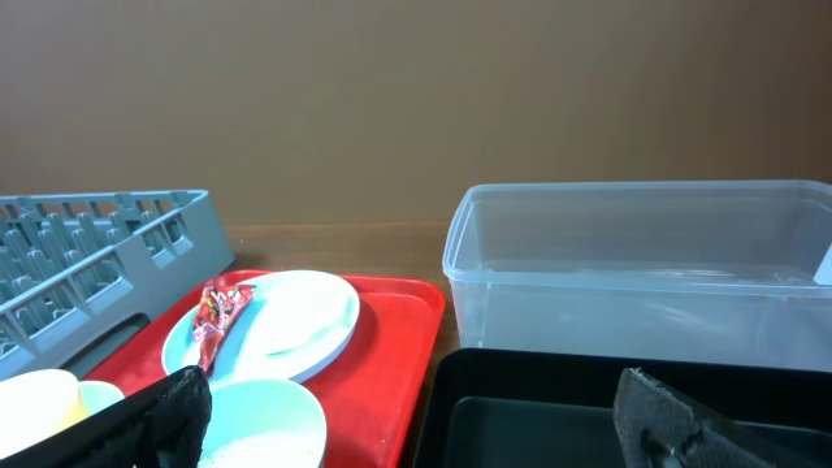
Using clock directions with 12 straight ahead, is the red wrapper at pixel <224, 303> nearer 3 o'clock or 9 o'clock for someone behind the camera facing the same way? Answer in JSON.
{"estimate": "9 o'clock"}

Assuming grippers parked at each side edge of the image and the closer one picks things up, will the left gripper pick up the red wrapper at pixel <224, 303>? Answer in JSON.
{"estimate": "yes"}

